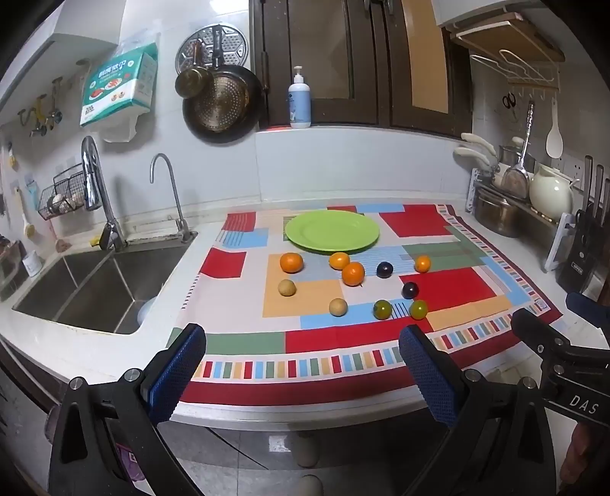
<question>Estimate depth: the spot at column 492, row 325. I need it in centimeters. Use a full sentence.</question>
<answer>Relative to the camera, the spot at column 492, row 325 sits at a depth of 27.2 centimeters.</answer>
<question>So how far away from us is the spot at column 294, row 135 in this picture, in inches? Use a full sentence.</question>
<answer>The range from the camera to the spot at column 294, row 135 is 22.5 inches.</answer>
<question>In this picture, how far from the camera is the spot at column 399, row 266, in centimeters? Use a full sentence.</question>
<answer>The spot at column 399, row 266 appears at a camera distance of 42.9 centimeters.</answer>
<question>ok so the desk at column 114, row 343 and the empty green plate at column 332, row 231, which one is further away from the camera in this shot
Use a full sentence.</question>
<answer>Of the desk at column 114, row 343 and the empty green plate at column 332, row 231, the more distant from the viewpoint is the empty green plate.</answer>
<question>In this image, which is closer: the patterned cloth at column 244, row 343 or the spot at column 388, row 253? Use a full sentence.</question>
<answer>Of the patterned cloth at column 244, row 343 and the spot at column 388, row 253, the one in front from the camera's view is the patterned cloth at column 244, row 343.</answer>
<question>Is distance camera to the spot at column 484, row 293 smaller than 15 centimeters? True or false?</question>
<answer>false</answer>
